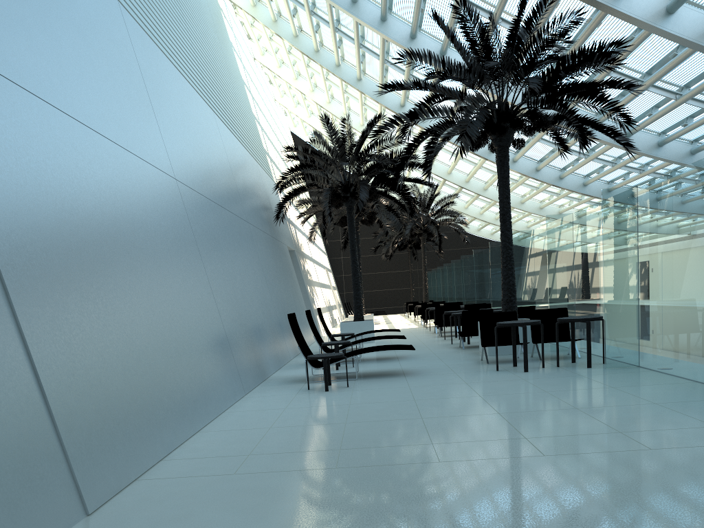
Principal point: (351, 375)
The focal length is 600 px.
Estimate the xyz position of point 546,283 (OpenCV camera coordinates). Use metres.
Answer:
(4.40, -2.08, 13.58)

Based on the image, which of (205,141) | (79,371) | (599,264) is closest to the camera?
(79,371)

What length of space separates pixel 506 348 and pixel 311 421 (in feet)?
20.8

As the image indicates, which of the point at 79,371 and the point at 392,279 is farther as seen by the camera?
the point at 392,279

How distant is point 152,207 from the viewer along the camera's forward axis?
23.8 feet

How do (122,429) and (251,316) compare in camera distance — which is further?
(251,316)

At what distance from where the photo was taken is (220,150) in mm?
12815

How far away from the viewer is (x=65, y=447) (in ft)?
13.1

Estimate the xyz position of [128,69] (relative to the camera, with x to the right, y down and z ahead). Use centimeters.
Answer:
(-294, -402, 788)

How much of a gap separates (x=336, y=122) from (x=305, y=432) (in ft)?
96.3

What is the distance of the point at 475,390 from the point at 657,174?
54.1ft

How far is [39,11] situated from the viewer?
5.63 m

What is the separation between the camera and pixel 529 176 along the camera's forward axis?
23080mm

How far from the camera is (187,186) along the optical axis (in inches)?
361

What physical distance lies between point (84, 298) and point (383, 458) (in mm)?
2761

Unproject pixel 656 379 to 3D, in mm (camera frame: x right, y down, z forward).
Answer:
(3960, 56, 7785)

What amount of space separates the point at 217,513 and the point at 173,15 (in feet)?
38.7

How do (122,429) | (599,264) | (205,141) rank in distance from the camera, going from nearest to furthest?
(122,429) → (599,264) → (205,141)

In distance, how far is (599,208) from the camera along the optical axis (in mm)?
10184

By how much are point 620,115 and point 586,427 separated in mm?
8530

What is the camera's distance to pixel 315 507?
12.8 ft

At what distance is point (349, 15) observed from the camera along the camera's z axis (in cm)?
1701

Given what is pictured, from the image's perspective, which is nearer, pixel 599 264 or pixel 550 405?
pixel 550 405
